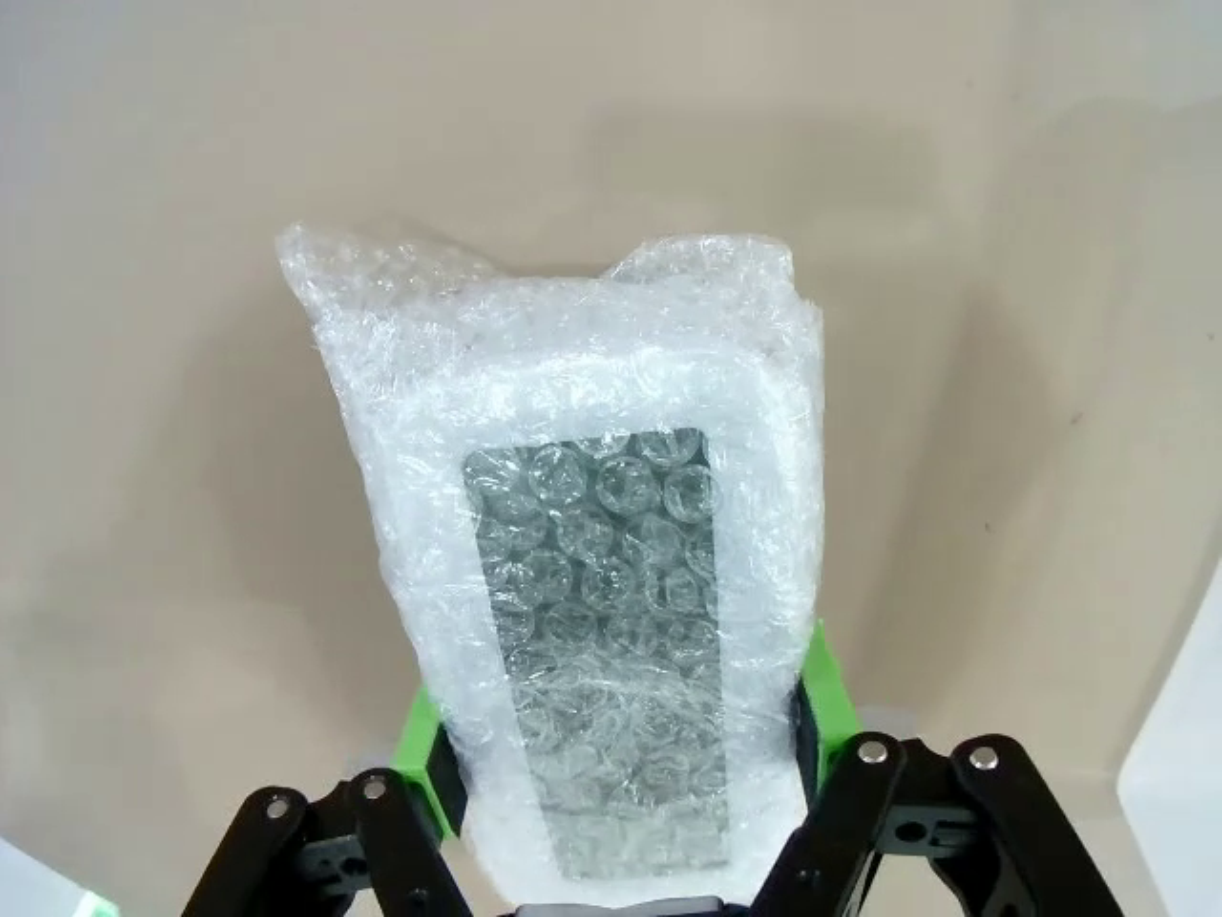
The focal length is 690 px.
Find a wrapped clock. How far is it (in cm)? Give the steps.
Position in the image: (583, 595)
Edges: (382, 565), (818, 565)
Apparent size = 818 - 382 = 436 px
Actual size: about 7.3 cm
Distance = focal length * actual size / apparent size = 690 * 7.3 / 436 = 11.6 cm
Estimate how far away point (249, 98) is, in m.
0.14
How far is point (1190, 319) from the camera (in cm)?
14.7
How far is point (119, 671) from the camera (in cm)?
19.5
